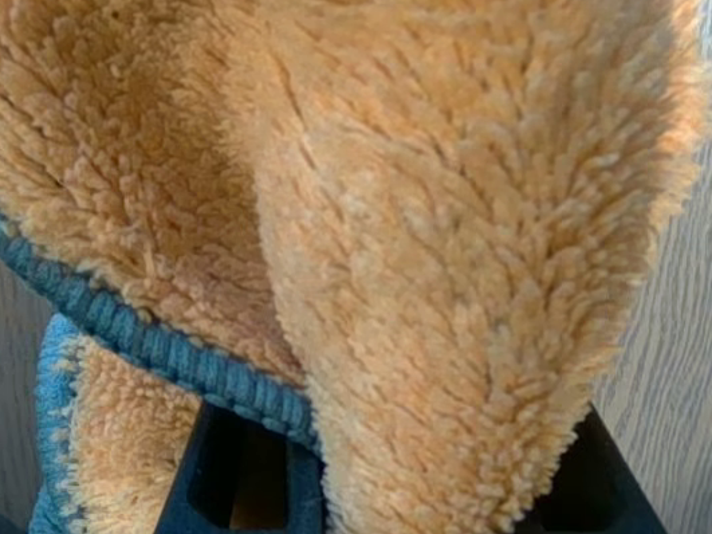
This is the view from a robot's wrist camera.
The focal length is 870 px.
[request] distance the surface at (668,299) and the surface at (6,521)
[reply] approx. 410 millimetres
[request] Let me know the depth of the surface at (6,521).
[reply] approx. 517 millimetres
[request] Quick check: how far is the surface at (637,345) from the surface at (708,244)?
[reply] approx. 65 millimetres
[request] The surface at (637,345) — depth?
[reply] approx. 479 millimetres
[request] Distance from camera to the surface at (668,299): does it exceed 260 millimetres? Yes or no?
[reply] yes
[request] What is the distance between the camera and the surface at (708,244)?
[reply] approx. 457 millimetres
